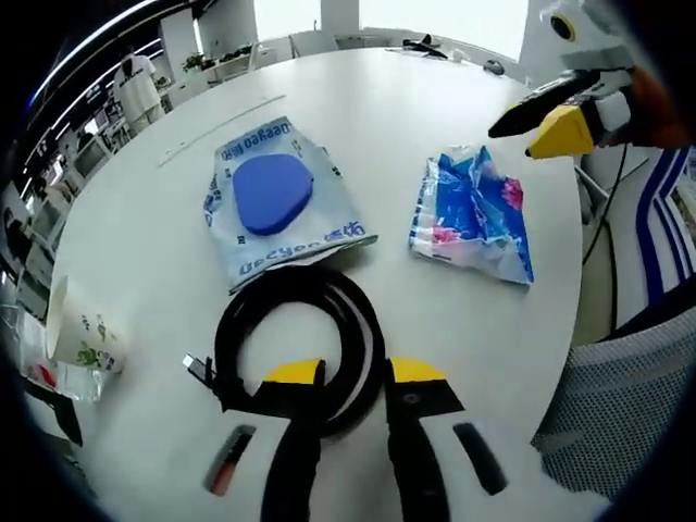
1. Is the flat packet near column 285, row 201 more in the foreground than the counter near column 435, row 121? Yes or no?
Yes
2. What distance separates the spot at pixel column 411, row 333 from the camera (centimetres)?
13.2 centimetres
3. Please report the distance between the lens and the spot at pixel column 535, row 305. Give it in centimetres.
13.6 centimetres
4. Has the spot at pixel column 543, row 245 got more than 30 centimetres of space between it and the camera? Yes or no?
No
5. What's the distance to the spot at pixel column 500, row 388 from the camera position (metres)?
0.108 metres
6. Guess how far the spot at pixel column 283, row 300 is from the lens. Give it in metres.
0.143 metres
